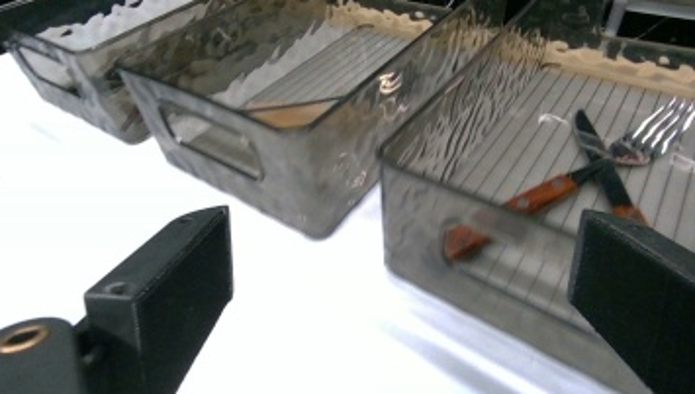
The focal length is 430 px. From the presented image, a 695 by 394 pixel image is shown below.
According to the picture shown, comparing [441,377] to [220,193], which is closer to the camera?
[441,377]

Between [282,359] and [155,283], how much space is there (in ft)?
0.473

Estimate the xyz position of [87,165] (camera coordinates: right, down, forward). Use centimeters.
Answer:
(-19.3, -2.3, 31.9)

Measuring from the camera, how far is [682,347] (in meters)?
0.067

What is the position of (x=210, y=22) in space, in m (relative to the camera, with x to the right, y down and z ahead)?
(-0.097, -0.124, 0.304)

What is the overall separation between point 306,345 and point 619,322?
0.479 feet

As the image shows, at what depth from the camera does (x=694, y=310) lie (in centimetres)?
6.4

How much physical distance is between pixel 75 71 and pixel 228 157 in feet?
0.388

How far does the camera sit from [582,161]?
26.7 centimetres

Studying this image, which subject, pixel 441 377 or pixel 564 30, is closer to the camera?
pixel 441 377

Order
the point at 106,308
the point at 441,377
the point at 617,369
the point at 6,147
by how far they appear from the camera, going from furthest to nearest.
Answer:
the point at 6,147
the point at 441,377
the point at 617,369
the point at 106,308

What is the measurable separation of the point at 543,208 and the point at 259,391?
17.6 centimetres

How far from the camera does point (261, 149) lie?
21.3 centimetres

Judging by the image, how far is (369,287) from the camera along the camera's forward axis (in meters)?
0.218

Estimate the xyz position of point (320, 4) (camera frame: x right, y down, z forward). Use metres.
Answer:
(-0.025, -0.174, 0.385)

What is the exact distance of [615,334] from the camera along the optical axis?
0.082 m

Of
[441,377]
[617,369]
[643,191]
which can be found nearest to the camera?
[617,369]

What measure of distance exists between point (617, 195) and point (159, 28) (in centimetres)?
32.2

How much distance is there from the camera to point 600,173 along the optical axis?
0.250 meters

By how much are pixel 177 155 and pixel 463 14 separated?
0.697 feet

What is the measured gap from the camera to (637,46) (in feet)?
1.005

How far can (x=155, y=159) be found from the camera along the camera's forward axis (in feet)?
1.032

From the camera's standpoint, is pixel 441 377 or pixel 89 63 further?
pixel 89 63
